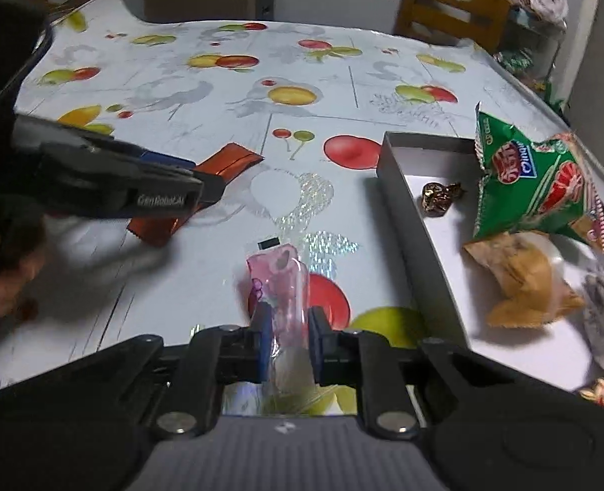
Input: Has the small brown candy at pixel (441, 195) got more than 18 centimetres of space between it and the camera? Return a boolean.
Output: true
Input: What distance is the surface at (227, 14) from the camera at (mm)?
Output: roughly 1007 millimetres
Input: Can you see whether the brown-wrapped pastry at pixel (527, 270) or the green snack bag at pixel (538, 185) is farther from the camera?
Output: the green snack bag
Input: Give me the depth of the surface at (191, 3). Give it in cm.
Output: roughly 98 centimetres
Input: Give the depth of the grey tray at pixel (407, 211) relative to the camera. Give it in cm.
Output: roughly 22 centimetres
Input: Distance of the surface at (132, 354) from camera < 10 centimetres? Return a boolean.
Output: true
